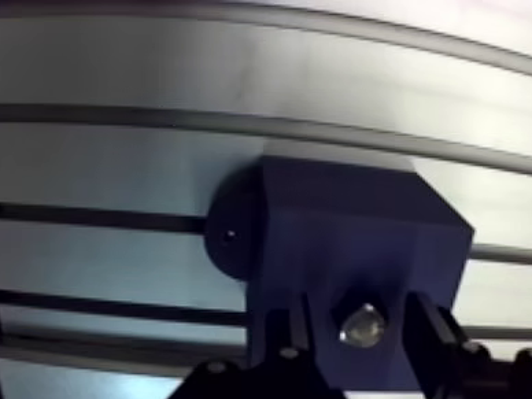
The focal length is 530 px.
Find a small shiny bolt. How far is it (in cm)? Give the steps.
Location: (364, 324)
Edges: (347, 343), (380, 314)
Apparent size = sqrt((380 - 347)^2 + (343 - 314)^2) = 44 px
True size ≈ 1.5 cm
Depth = focal length * true size / apparent size = 530 * 1.5 / 44 = 18.1 cm
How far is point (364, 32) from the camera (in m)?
0.216
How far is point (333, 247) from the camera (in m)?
0.176
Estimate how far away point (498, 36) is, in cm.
21.1
